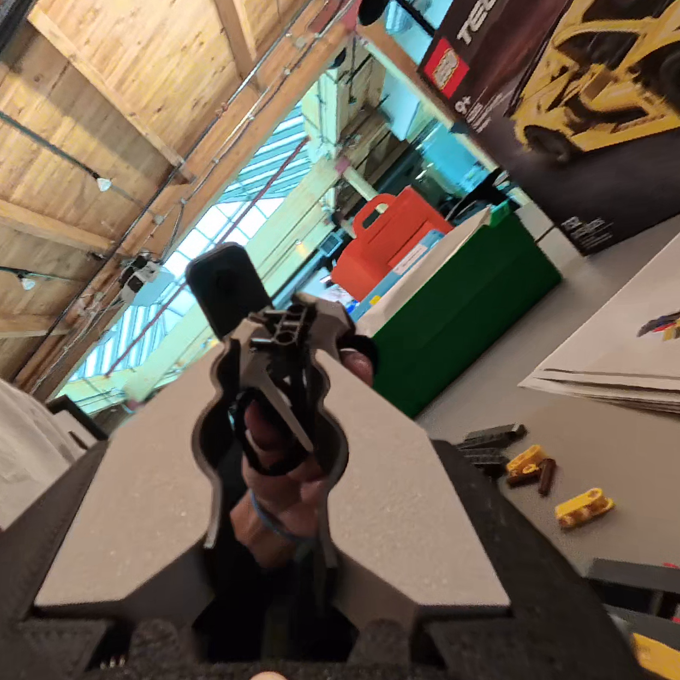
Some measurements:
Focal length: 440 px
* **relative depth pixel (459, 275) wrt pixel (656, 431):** 0.28 m
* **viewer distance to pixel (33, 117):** 3.16 m
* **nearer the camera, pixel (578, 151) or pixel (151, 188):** pixel (578, 151)
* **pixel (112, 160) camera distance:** 4.14 m
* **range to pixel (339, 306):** 0.20 m
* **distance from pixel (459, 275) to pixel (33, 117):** 3.89 m
